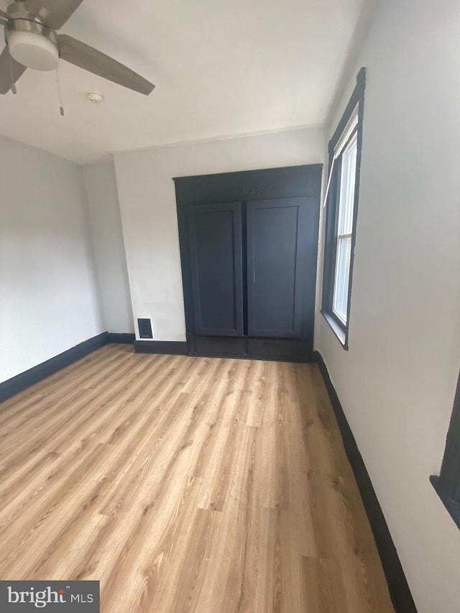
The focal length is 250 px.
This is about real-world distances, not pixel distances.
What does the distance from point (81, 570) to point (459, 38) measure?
2.31 metres

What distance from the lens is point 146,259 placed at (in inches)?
124

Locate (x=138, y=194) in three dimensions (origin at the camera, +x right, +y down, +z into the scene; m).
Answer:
(-1.11, -1.36, 2.99)

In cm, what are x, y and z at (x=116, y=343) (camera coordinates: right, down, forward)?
(-176, 57, 380)

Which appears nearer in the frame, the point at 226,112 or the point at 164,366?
the point at 226,112

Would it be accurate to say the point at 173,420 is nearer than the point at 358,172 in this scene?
No

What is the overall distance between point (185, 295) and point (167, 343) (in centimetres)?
74

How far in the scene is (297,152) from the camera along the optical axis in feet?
8.46

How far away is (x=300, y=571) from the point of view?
1046 mm

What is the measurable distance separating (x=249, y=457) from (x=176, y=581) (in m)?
0.72

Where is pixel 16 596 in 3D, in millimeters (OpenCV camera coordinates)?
(-870, 1186, 1004)

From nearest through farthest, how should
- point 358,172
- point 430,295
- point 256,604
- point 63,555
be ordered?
1. point 430,295
2. point 256,604
3. point 63,555
4. point 358,172

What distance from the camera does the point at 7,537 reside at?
1.22m

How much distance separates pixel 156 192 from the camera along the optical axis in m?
2.94

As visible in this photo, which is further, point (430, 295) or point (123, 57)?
point (123, 57)

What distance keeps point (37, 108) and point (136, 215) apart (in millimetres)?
1226

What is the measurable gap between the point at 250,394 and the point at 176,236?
200 centimetres

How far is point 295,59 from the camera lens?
5.14 ft

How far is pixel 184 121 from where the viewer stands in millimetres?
2309

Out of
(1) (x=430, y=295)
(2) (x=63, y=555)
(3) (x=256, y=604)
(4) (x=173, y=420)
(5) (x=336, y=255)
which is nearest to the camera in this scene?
(1) (x=430, y=295)

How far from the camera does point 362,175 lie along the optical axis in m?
1.44

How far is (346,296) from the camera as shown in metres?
2.20

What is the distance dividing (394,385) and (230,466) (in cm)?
111
